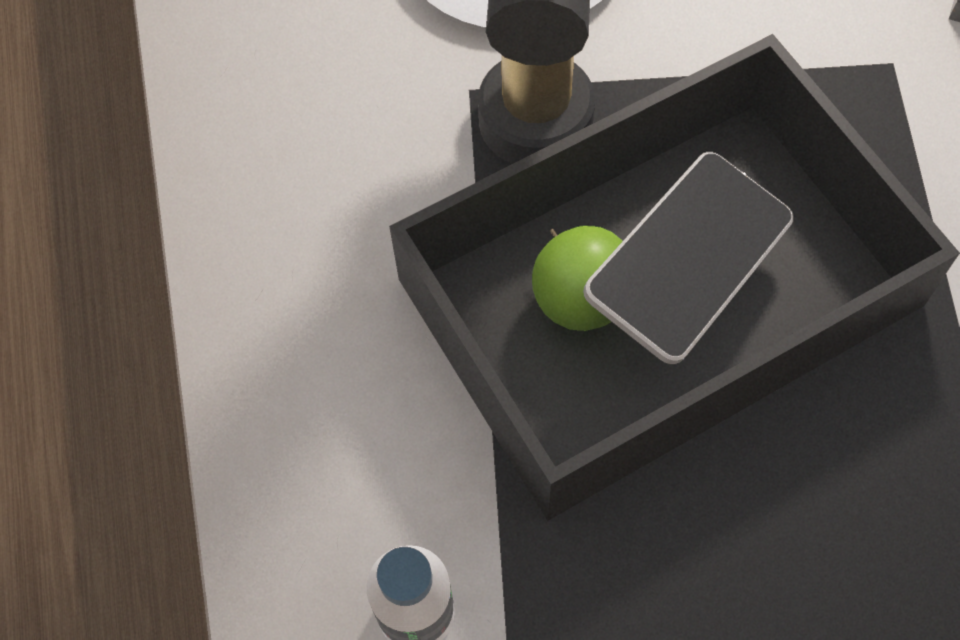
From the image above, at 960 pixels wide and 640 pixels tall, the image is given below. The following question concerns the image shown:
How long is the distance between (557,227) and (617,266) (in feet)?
0.355

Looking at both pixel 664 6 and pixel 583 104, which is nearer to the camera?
pixel 583 104

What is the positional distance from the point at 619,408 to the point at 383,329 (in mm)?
169

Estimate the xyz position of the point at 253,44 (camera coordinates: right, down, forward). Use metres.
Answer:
(-0.174, -0.212, 0.958)

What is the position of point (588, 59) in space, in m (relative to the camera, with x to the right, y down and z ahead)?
(0.082, -0.198, 0.944)

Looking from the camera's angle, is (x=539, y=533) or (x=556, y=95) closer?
(x=539, y=533)

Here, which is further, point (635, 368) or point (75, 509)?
point (75, 509)

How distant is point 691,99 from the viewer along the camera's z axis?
85.7 centimetres

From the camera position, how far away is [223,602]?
2.533ft

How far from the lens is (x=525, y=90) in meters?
0.846

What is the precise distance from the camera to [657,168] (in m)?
0.897

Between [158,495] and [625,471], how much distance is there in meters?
0.585

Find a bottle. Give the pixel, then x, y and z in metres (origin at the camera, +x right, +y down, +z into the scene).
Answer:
[411, 595], at (-0.037, 0.149, 0.674)

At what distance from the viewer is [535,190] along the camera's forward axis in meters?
0.847

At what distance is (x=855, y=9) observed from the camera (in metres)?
0.959

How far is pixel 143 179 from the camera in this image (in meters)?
1.480

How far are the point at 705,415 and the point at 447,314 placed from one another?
174mm

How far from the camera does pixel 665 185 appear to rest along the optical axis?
2.923ft
